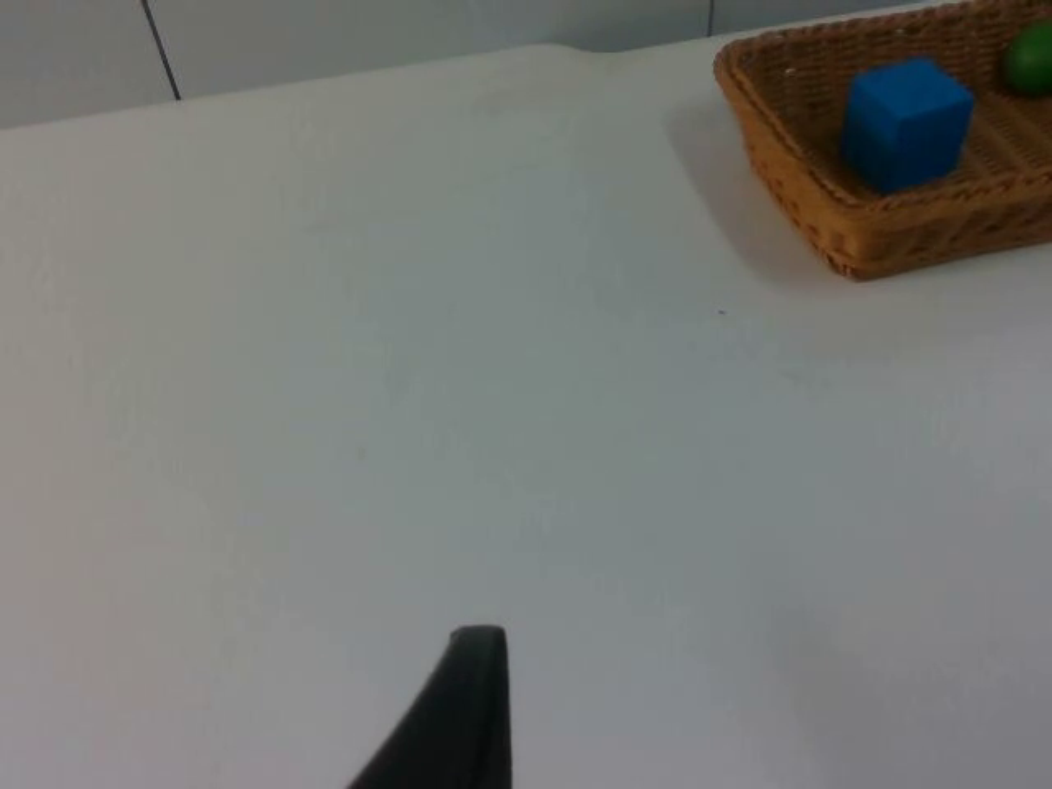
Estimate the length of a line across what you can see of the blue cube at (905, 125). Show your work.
True size ≈ 6.9 cm
Edge pixels: (844, 125), (968, 125)
Size in pixels = 968 − 844 = 124 px
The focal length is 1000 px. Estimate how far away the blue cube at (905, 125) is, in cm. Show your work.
Depth = focal length × true size / size in pixels = 1000 × 6.9 / 124 = 55.6 cm
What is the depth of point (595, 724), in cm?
40.7
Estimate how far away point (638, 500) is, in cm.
48.0
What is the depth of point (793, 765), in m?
0.394
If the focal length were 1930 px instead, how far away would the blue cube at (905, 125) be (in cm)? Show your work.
Depth = focal length × true size / size in pixels = 1930 × 6.9 / 124 = 107.4 cm
